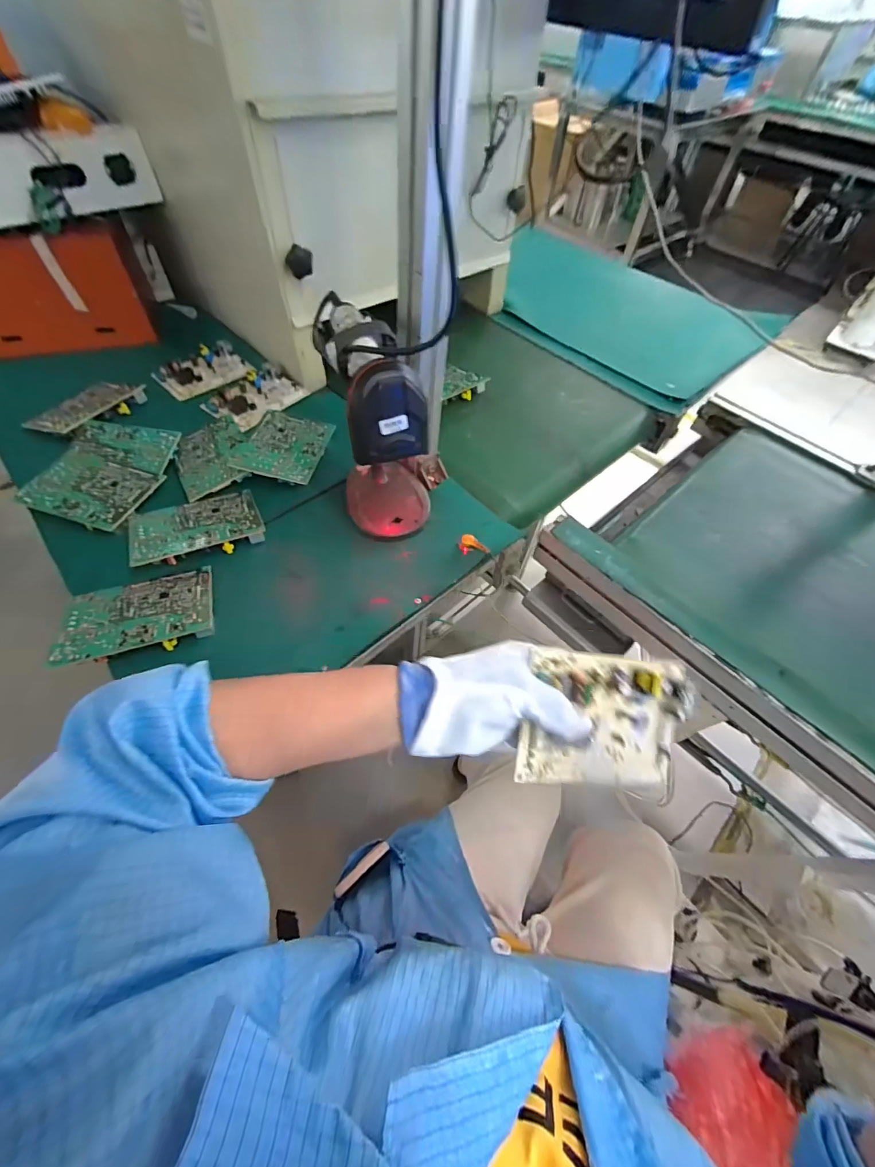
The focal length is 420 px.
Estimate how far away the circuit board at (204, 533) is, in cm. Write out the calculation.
Opposite edges: (128, 543), (260, 514)
Real size ≈ 16.0 cm
Apparent size = sqrt((260 - 128)^2 + (543 - 514)^2) = 135 px
Distance from the camera = focal length * real size / apparent size = 420 * 16.0 / 135 = 49.8 cm
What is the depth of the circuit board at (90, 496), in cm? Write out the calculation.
Opposite edges: (18, 495), (163, 476)
Real size ≈ 18.2 cm
Apparent size = sqrt((163 - 18)^2 + (495 - 476)^2) = 146 px
Distance from the camera = focal length * real size / apparent size = 420 * 18.2 / 146 = 52.4 cm
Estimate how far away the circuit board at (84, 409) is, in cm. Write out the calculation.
Opposite edges: (35, 432), (141, 385)
Real size ≈ 17.1 cm
Apparent size = sqrt((141 - 35)^2 + (432 - 385)^2) = 116 px
Distance from the camera = focal length * real size / apparent size = 420 * 17.1 / 116 = 61.9 cm
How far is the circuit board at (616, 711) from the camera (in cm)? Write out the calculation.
Opposite edges: (524, 722), (683, 722)
Real size ≈ 12.2 cm
Apparent size = 683 - 524 = 159 px
Distance from the camera = focal length * real size / apparent size = 420 * 12.2 / 159 = 32.2 cm
